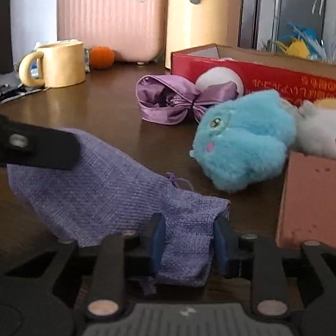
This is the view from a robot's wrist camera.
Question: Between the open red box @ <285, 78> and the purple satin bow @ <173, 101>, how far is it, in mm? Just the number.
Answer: 150

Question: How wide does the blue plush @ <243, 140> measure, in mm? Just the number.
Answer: 87

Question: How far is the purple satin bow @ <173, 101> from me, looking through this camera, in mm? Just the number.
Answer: 331

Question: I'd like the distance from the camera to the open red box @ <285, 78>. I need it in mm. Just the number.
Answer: 351

